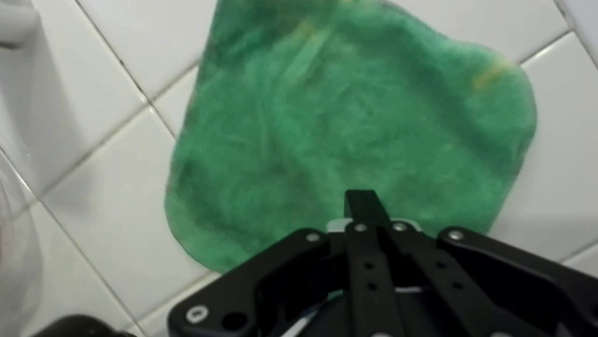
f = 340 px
Operator: Report the depth value at point x=397, y=134. Give it in centimeters. Number only.
Robot: 20.2
Operator: Depth estimate for point x=192, y=120, please. Give it in centimeters. Number only.
Robot: 21.9
Operator: What's the distance from my viewpoint to point x=360, y=108 (centimeters)? Number only.
Robot: 20.2
Operator: Give me the direct distance from point x=397, y=134 to point x=360, y=108. Give it in centimeters. Number only.
Robot: 2.7
Operator: So how far away from us is point x=102, y=59 in this picture (centimeters)? Number only.
Robot: 22.6
Operator: Depth ordering question: point x=111, y=278 in front of point x=528, y=66 relative to the camera?
Robot: Nope.
Operator: Point x=192, y=120 from point x=528, y=66, distance (centimeters)? Number only.
Robot: 20.0
